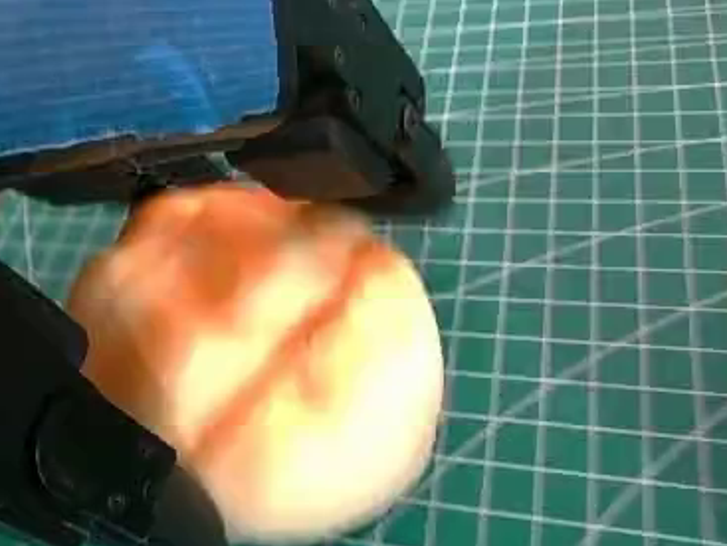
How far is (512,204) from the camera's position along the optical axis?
0.633 ft

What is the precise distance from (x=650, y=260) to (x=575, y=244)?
0.02 metres

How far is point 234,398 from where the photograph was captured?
0.13 meters

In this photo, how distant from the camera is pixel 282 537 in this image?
13.6cm

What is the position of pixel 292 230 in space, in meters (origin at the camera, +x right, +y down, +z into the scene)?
(-0.014, -0.008, 0.146)

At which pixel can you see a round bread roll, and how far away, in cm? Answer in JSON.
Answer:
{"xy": [260, 366], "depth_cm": 13.5}

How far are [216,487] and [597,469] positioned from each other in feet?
0.23

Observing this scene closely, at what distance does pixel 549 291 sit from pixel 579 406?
0.03 meters

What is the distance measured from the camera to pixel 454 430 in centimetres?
16.2

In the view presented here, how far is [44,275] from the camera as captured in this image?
209mm

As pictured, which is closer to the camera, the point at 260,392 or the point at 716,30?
the point at 260,392

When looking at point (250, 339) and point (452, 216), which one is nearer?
point (250, 339)

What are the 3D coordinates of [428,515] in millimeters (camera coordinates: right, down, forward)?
(12, 46, 153)

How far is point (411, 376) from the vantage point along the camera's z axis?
0.466ft

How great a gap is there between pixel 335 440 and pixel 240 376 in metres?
0.02

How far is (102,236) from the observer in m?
0.21

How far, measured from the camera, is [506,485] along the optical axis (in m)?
0.15
